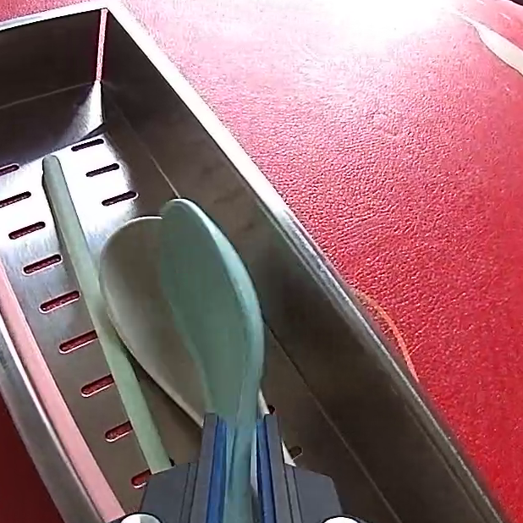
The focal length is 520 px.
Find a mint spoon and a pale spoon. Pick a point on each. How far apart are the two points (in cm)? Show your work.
Mint spoon: pixel (214, 290), depth: about 14.0 cm
Pale spoon: pixel (132, 283), depth: about 16.5 cm
Difference across the image: about 2.8 cm
Depth difference = 16.5 - 14.0 = 2.5 cm
Distance = sqrt(difference across the image^2 + depth difference^2) = sqrt(2.8^2 + 2.5^2) = 3.8 cm
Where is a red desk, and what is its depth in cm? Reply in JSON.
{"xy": [452, 205], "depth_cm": 24.3}
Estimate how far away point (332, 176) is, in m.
0.23
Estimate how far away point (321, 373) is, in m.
0.17
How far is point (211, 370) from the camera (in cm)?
14.6
